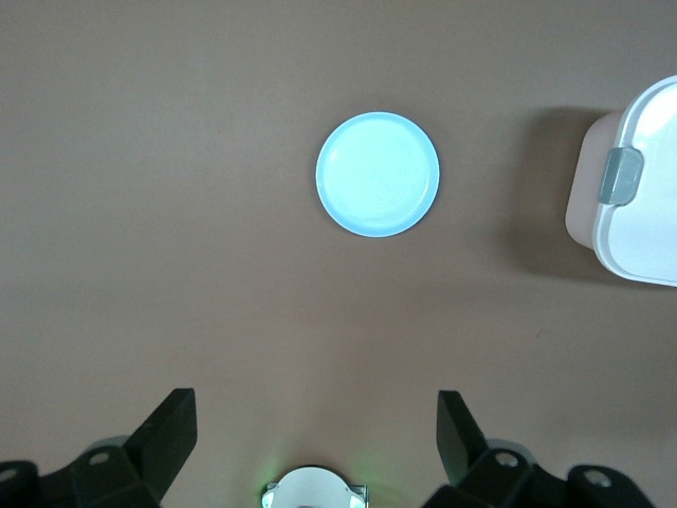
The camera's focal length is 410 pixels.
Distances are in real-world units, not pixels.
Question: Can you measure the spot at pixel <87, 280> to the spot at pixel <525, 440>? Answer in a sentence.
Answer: It comes to 81.0 cm.

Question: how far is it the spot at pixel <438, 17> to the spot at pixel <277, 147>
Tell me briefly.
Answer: Looks like 29.9 cm.

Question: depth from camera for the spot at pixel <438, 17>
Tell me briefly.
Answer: Looks like 58.4 cm.

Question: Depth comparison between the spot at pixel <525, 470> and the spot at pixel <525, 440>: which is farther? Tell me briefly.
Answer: Farther: the spot at pixel <525, 440>

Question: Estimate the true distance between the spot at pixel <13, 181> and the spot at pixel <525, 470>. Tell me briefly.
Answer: Straight line: 83.5 cm.

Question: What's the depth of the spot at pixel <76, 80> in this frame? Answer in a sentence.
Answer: I'd estimate 63.0 cm.

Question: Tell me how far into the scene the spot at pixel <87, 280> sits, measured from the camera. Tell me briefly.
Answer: Close to 69.8 cm.

